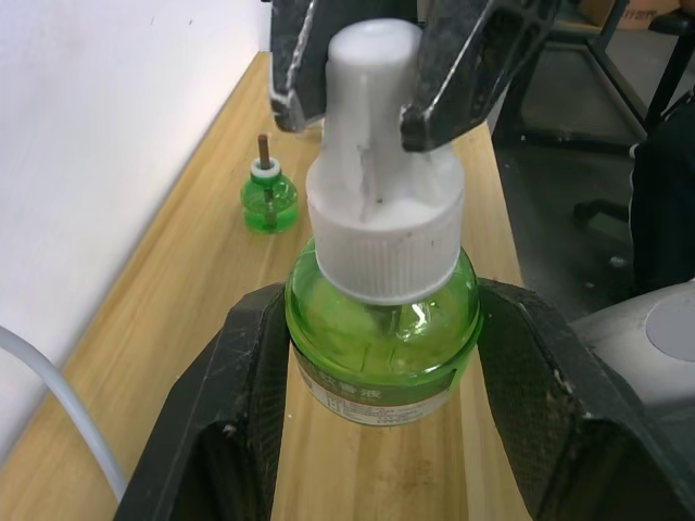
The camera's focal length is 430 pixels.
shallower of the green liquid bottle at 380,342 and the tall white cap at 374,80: The tall white cap.
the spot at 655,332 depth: 28 centimeters.
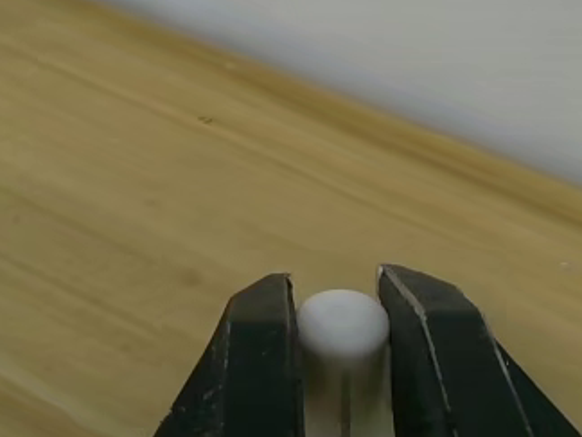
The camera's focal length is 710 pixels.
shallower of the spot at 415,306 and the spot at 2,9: The spot at 415,306.
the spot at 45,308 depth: 14 centimeters.
